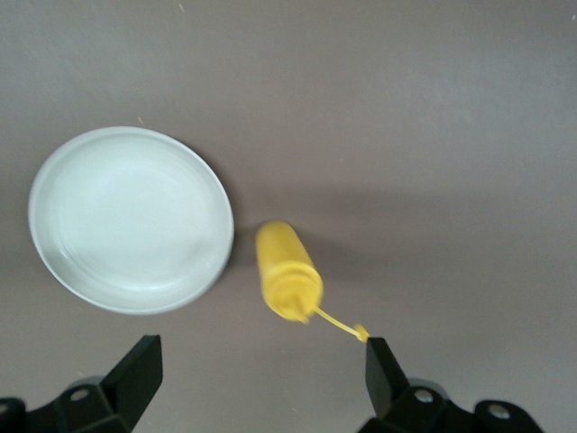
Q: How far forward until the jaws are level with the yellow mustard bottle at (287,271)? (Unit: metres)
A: 0.118m from the fingertips.
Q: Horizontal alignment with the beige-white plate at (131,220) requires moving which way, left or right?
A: Left for the beige-white plate at (131,220).
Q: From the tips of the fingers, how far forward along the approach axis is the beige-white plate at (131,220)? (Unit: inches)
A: About 8.6in, forward only.
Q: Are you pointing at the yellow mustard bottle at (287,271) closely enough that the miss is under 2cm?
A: yes
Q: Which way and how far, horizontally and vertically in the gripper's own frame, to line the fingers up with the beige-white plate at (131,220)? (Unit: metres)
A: The gripper should go 0.160m left and 0.032m up.
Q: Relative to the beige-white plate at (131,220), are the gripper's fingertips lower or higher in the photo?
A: In the photo, the gripper's fingertips appear lower than the beige-white plate at (131,220).
